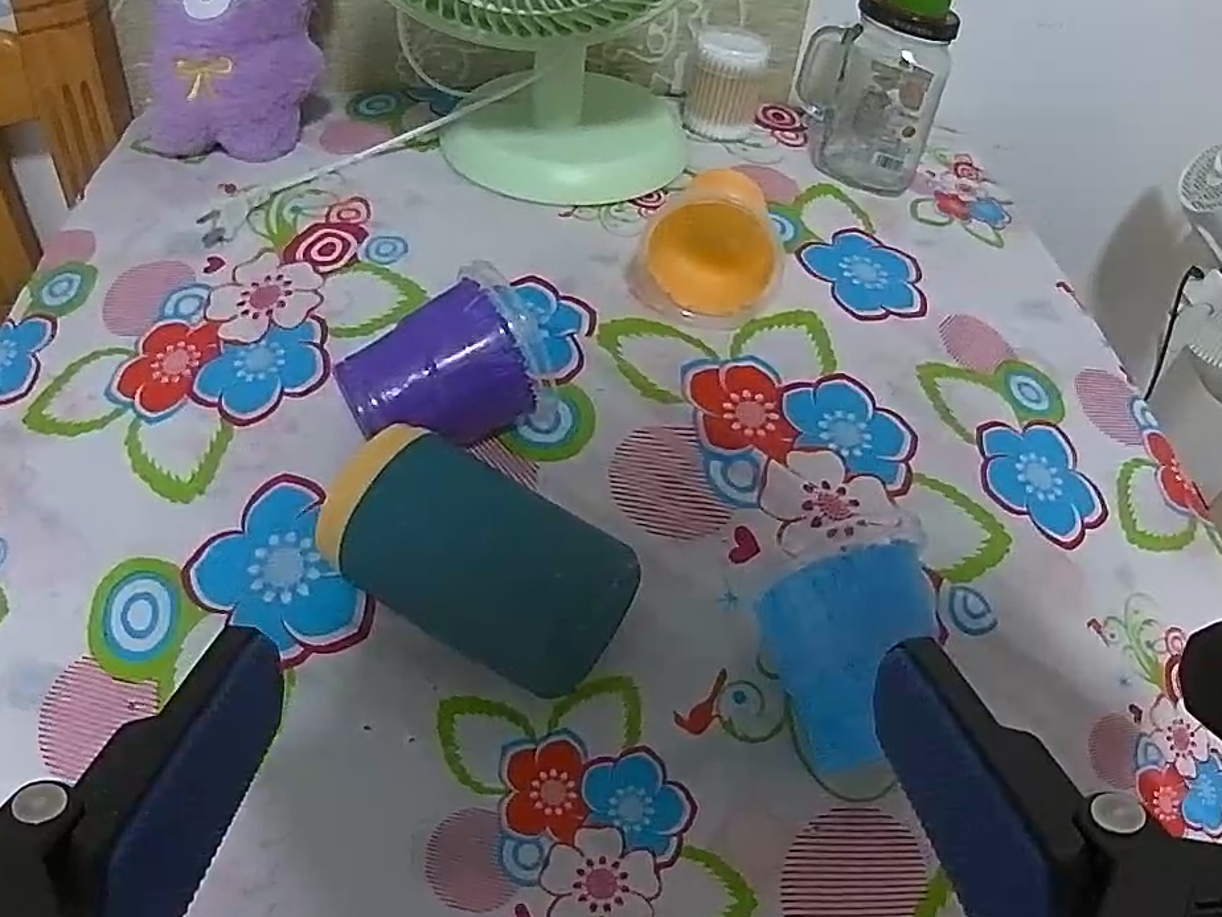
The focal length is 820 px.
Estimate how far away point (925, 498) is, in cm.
36.9
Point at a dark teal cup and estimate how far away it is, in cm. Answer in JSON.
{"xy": [489, 561], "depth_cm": 27.4}
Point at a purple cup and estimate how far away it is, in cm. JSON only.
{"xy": [437, 369], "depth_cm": 33.0}
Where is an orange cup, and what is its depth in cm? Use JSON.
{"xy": [708, 250], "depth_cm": 44.3}
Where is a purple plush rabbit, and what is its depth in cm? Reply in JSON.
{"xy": [232, 5], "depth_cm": 46.3}
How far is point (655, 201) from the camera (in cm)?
52.4
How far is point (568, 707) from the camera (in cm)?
29.2
